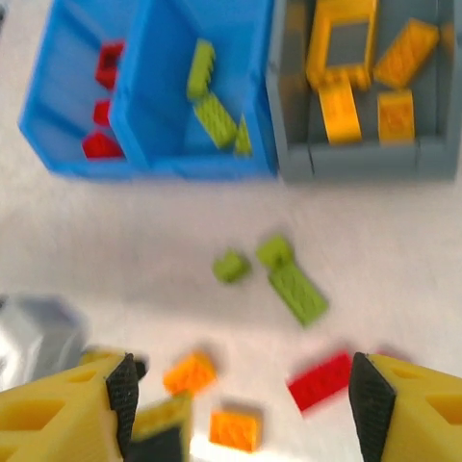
Q1. Taking the lime green lego at pixel (200, 71) as reference, does the yellow brick at pixel (410, 50) lie to the right or left of it in the picture?
A1. Right.

Q2. Which vertical direction in the frame gets the lime green lego at pixel (200, 71) over to the grey bin at pixel (308, 158)?
A2. Down.

Q3. Right or left — which way should the gripper go to line up with the blue bin at pixel (162, 139)?
A3. Left.

Q4. I need the gripper to get closer to the yellow brick at pixel (410, 50). In the image, should it go down or up?
A4. Up.

Q5. In the wrist camera image, does the blue bin at pixel (162, 139) need to be moved right or left to be at the grey bin at pixel (308, 158)?
A5. Right.

